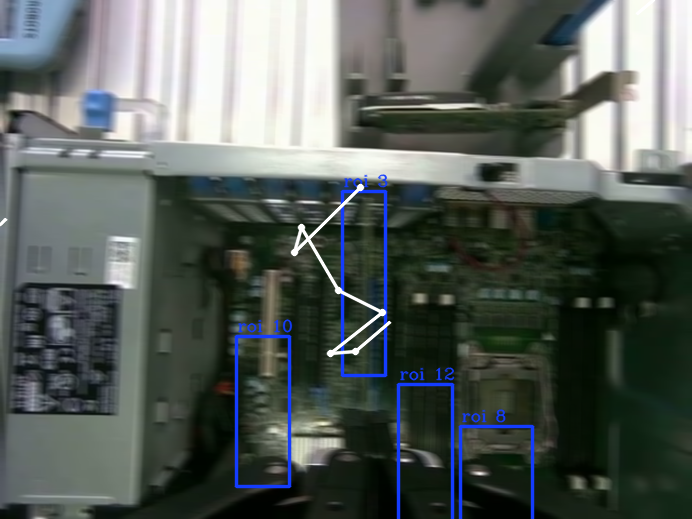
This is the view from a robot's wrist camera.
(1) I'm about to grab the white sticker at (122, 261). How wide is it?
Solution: 13 millimeters
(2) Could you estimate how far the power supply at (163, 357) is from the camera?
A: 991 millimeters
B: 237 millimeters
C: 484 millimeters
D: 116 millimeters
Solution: B: 237 millimeters
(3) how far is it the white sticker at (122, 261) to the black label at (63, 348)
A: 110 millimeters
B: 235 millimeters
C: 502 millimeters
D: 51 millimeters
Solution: D: 51 millimeters
